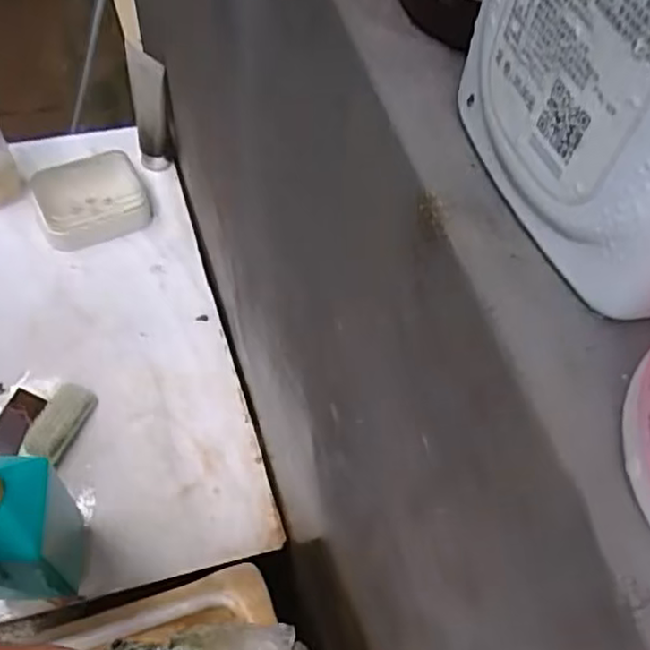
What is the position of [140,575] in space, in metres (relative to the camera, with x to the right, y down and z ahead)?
(-0.180, 0.244, 0.637)

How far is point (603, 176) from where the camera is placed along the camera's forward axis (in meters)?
0.153

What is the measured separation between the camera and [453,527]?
229mm

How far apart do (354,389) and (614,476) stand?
167 mm

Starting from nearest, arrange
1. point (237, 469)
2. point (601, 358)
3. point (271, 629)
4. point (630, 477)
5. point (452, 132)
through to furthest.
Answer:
point (630, 477) < point (601, 358) < point (452, 132) < point (271, 629) < point (237, 469)

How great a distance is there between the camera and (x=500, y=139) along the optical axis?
185mm

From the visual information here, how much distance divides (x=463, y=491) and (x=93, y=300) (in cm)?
65.5

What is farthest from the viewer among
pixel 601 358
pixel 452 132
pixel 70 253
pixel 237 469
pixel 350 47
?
pixel 70 253

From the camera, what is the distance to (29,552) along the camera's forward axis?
1.586 ft

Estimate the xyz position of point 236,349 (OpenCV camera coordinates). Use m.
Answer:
(-0.103, 0.031, 0.796)

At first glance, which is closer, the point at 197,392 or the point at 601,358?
the point at 601,358

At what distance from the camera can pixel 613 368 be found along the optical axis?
0.171m

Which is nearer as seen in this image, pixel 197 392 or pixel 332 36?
pixel 332 36

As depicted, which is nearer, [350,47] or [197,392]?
[350,47]

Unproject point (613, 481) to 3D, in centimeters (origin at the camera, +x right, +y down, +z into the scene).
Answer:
(6.3, 3.5, 15.2)

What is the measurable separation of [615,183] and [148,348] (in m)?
0.680

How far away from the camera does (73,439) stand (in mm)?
708

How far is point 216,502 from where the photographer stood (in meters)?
0.688

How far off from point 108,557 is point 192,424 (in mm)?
164

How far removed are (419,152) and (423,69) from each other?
31mm

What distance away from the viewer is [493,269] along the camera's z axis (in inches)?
7.27

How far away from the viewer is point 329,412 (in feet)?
1.194
